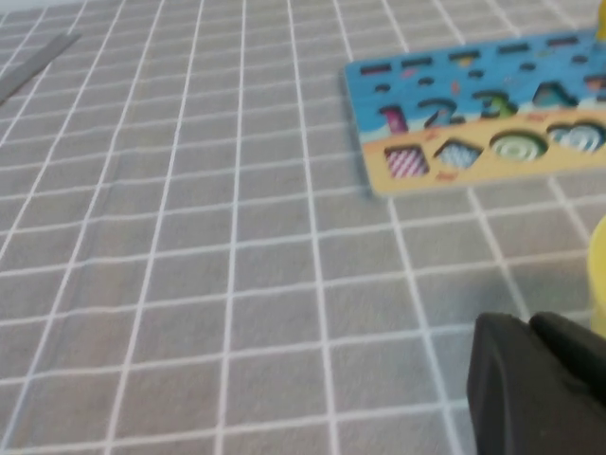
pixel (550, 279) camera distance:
0.30 m
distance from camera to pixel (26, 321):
0.32 m
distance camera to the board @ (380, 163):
0.38 m
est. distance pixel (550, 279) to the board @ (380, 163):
0.13 m
